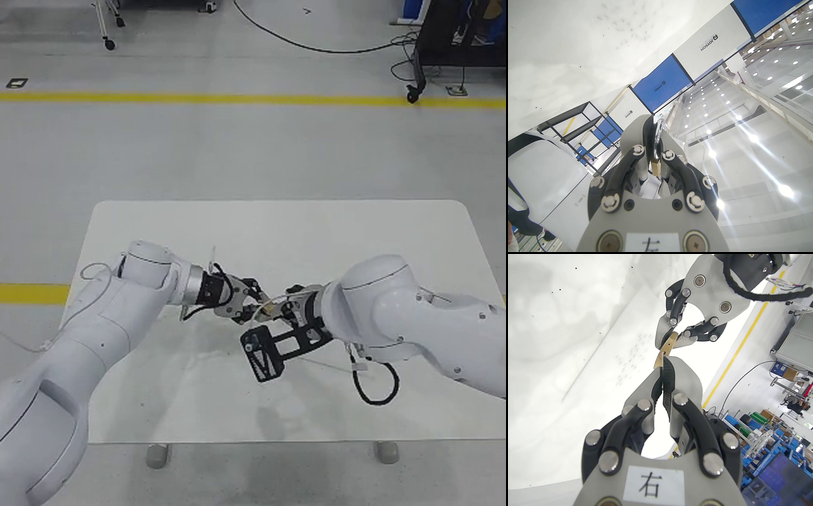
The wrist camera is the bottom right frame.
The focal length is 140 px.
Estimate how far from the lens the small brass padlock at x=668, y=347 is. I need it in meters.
It's 0.162 m away.

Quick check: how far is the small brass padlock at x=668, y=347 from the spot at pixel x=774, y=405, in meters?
7.321 m

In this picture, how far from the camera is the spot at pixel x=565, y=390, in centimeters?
Maybe 28.7 cm.

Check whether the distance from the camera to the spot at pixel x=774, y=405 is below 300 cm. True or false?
false

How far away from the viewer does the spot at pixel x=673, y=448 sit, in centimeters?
Close to 254.5 cm.

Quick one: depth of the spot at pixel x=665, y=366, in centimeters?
About 11.3 cm from the camera.

